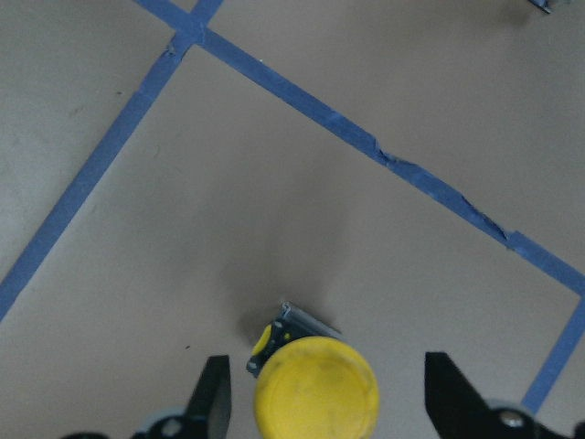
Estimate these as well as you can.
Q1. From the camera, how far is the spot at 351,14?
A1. 21.0cm

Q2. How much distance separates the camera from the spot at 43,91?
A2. 20.0cm

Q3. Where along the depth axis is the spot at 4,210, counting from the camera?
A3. 19.7cm

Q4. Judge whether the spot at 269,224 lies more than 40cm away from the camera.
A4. no

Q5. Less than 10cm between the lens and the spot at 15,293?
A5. no

